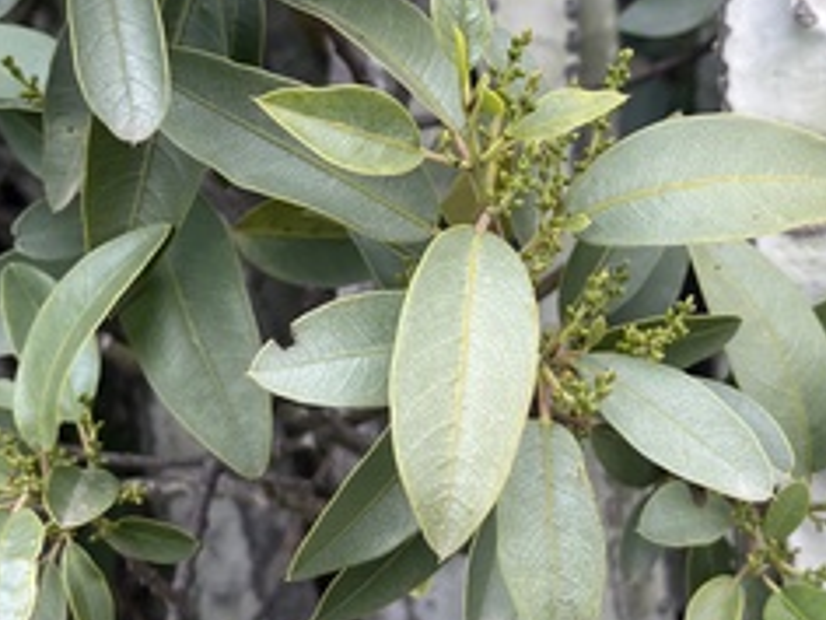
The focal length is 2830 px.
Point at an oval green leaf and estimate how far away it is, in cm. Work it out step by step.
Location: (463, 380)
Opposite edges: (446, 555), (477, 232)
Span in pixels = √((477 − 446)² + (555 − 232)²) = 324 px
Real span ≈ 8.1 cm
Distance = focal length × real span / span in pixels = 2830 × 8.1 / 324 = 70.8 cm
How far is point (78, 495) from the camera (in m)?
0.809
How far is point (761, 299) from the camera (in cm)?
82.3
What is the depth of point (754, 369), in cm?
82.2
